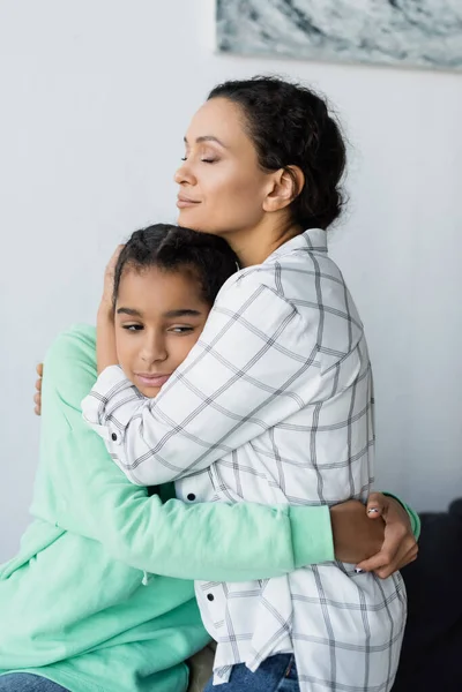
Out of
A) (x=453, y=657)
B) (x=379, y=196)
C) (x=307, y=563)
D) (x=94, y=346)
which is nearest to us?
(x=307, y=563)

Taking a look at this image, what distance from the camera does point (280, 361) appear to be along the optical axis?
3.66ft

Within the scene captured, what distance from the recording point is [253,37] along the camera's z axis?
2.02 metres

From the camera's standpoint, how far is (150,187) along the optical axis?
2.06m

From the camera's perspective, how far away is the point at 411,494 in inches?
95.7

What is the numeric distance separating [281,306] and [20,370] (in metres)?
1.13

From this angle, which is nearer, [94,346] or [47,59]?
[94,346]

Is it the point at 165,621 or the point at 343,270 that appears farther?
the point at 343,270

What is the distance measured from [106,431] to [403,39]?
4.71ft

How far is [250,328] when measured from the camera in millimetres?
1112

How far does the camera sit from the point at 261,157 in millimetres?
1309

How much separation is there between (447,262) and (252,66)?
0.74m

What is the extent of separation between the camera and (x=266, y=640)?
3.71 ft

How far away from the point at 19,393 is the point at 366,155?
105 centimetres

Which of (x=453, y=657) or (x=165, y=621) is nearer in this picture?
(x=165, y=621)

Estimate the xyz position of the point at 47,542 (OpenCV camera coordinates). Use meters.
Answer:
(-0.28, 0.30, 1.33)

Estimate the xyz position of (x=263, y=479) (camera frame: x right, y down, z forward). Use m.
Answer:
(0.05, 0.18, 1.18)

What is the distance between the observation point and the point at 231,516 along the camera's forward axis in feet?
3.75

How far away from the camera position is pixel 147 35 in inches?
78.3

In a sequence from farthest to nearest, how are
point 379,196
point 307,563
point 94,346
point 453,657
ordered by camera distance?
1. point 379,196
2. point 453,657
3. point 94,346
4. point 307,563

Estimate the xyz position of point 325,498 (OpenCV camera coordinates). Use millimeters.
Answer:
(129, 210, 1186)

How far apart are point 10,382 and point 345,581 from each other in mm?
1171

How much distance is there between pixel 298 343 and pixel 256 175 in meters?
0.32
